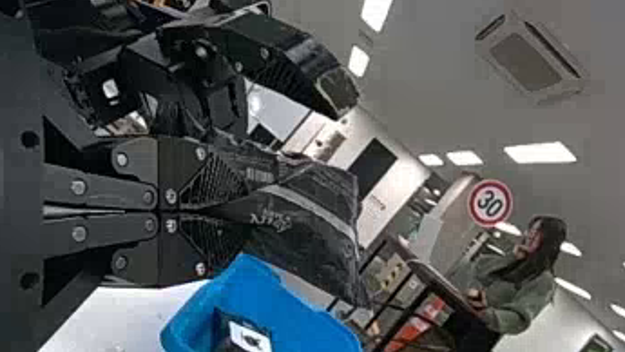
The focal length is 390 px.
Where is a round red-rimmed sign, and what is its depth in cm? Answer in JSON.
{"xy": [490, 202], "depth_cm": 395.3}
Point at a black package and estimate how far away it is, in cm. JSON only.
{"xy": [241, 351], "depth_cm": 43.4}
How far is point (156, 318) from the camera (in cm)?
45.2
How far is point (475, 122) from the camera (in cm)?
462.2
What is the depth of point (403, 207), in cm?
747.6
